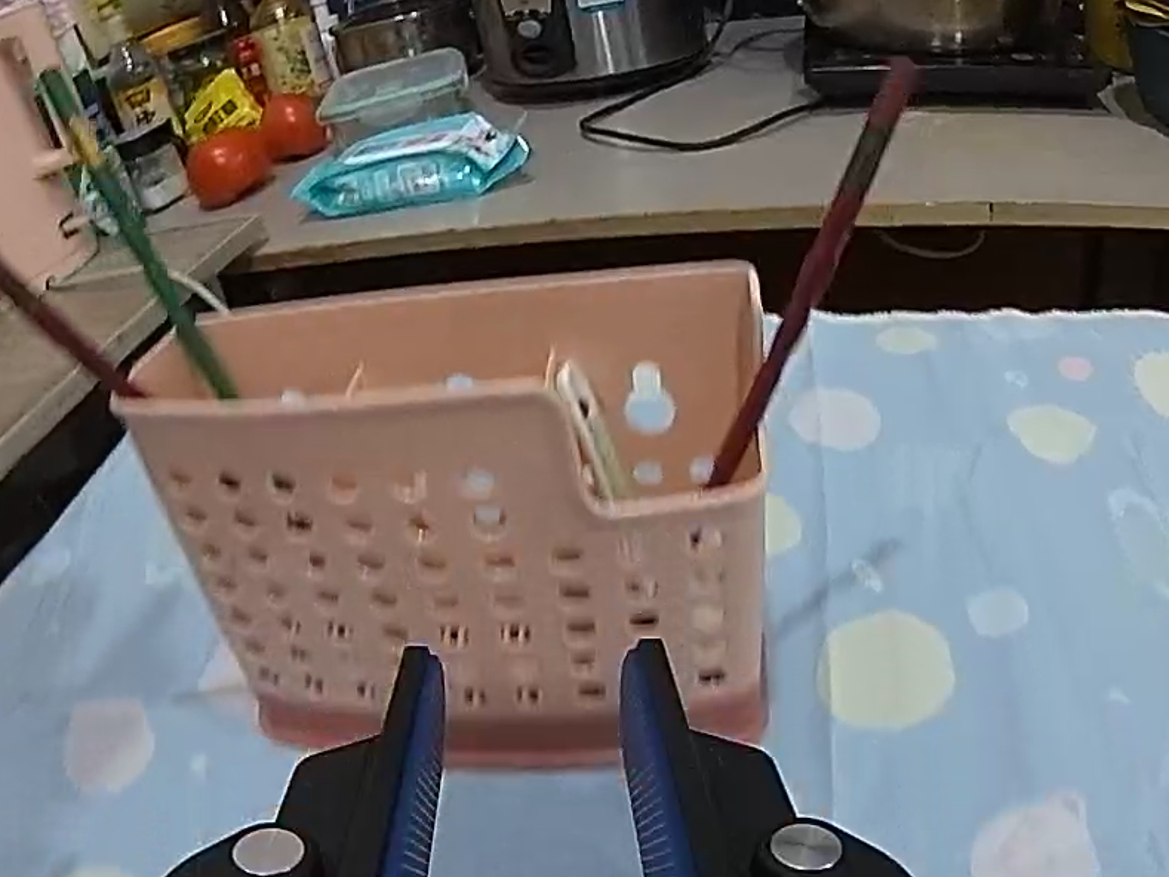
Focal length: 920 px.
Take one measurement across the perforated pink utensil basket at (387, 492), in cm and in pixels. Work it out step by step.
Real span ≈ 15.7 cm
Opposite edges: (432, 288), (473, 762)
Span in the image = sqrt((473 - 432)^2 + (762 - 288)^2) = 476 px
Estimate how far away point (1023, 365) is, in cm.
42.4
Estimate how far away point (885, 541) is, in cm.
35.0
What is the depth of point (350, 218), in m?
0.739
